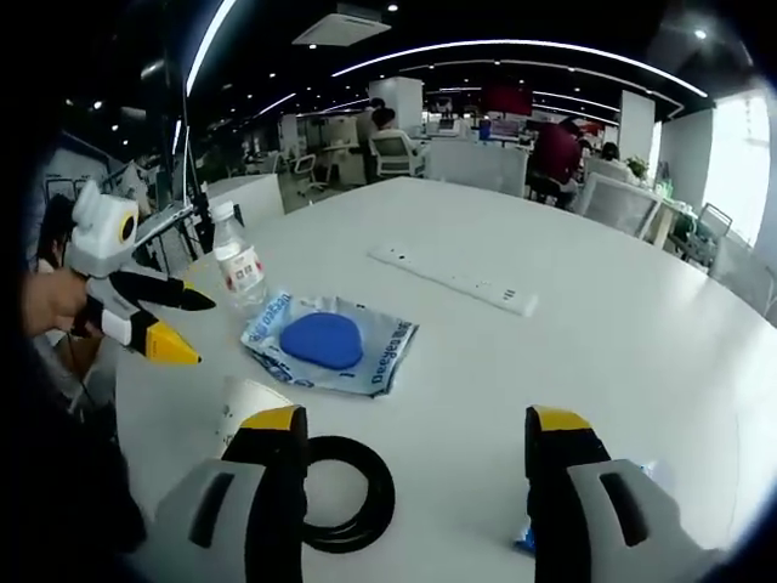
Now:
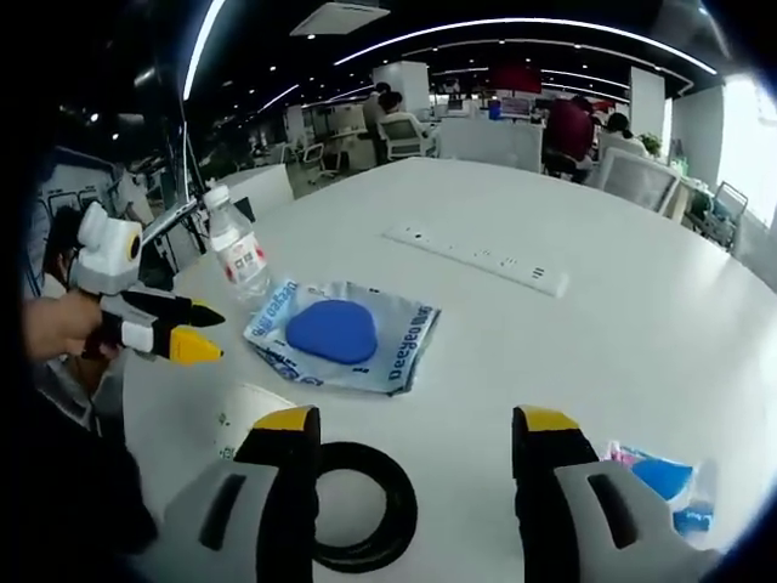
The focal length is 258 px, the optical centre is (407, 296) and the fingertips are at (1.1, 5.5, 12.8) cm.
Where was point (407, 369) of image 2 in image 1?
[387, 374]
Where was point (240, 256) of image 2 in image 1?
[241, 268]
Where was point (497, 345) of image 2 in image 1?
[468, 358]
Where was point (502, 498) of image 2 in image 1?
[478, 489]
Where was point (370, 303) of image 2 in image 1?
[357, 316]
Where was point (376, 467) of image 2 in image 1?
[360, 458]
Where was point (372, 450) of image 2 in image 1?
[356, 443]
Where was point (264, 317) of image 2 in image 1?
[259, 325]
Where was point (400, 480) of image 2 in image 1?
[381, 470]
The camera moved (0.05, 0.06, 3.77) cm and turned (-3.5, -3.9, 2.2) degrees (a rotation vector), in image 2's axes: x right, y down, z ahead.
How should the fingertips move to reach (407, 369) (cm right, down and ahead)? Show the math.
In image 1: (387, 374)
Lens distortion: too large to triangulate
Depth: about 22.4 cm
Right of the camera: about 0.0 cm
Down from the camera: about 6.6 cm
Offset = (right, down, depth) - fingertips = (0.0, 6.6, 22.4) - (1.1, 5.5, 12.8) = (-1.1, 1.1, 9.6) cm
Would closing now pinch that exact spot? no
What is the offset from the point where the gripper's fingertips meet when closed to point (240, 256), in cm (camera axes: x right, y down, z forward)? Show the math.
In image 1: (241, 268)
Lens distortion: large, but it has little effect on this depth
Corrected for the turn = (241, 268) rotated by (3.5, 3.9, -2.2) degrees = (262, 259)
Parallax in x = 262 - 240 = 22 px
Pixels from centre = 262 - 407 = -145 px
Depth = (focal length * move right - pixels from centre * move ahead) / parallax = (258 * 0.05 - (-145) * 3.77) / 22 = (12.9 - (-546.65)) / 22 = 559.55 / 22 = 25.4 cm
Right of the camera: about -19.5 cm
Down from the camera: about -4.6 cm
Offset = (right, down, depth) - fingertips = (-19.5, -4.6, 25.4) - (1.1, 5.5, 12.8) = (-20.6, -10.1, 12.6) cm
Would closing now pinch that exact spot? no
